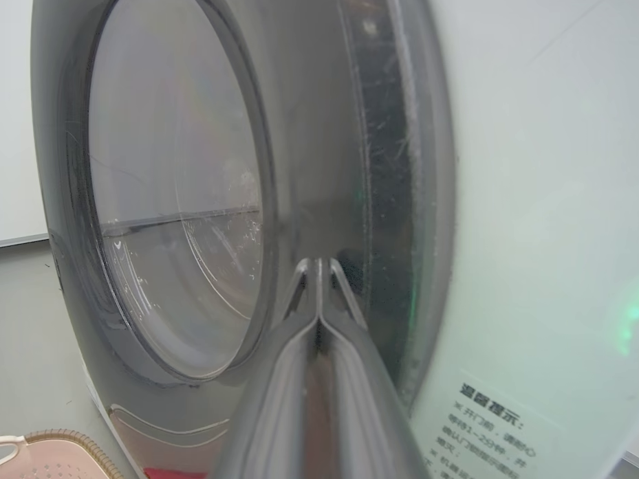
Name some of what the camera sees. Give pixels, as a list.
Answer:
- washing machine door (176,218)

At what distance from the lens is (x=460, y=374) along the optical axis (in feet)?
0.347

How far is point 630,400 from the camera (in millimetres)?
83

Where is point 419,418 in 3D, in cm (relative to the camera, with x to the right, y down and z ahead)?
(3.5, 6.3, 11.7)

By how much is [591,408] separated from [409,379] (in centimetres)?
4.8

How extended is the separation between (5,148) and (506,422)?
114.5cm

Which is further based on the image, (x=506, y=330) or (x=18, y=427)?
(x=18, y=427)

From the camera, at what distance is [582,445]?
0.294ft

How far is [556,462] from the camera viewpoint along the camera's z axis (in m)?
0.094

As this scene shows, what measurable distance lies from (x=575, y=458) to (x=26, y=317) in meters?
1.003

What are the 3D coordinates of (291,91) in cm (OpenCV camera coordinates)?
(-0.9, -4.9, 11.4)

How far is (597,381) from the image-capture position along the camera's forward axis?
86 millimetres

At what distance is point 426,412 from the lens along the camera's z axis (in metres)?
0.115

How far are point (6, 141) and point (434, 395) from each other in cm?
112.2

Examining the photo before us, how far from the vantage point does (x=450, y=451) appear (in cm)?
11.3

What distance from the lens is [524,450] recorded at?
0.322ft

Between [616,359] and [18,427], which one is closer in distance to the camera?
[616,359]

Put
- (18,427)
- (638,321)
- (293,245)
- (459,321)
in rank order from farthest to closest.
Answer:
(18,427) > (293,245) > (459,321) > (638,321)
